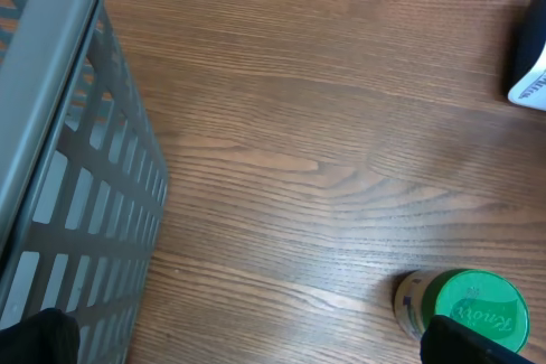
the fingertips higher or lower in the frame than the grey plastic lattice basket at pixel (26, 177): lower
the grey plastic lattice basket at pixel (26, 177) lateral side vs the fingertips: left
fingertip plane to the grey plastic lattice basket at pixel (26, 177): 0.008 m
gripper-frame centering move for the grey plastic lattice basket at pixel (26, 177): 0.050 m to the left, 0.040 m up
